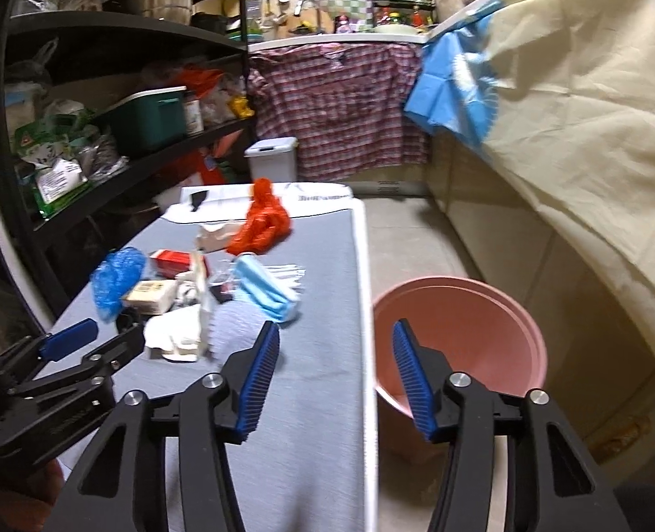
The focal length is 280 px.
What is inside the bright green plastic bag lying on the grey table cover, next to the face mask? The bag there is orange-red, not green.
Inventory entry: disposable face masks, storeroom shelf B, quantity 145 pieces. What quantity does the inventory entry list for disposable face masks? 145 pieces
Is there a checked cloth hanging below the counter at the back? Yes, a checked cloth hangs below the counter at the back.
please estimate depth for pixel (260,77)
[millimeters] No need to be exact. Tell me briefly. That's 1017 millimeters.
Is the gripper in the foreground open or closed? The gripper is open, with its jaws spread apart.
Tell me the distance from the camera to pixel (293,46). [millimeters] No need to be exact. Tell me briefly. Close to 961 millimeters.
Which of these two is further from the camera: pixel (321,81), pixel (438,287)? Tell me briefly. The farther one is pixel (321,81).
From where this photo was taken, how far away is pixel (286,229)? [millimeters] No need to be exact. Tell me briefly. Roughly 463 millimeters.
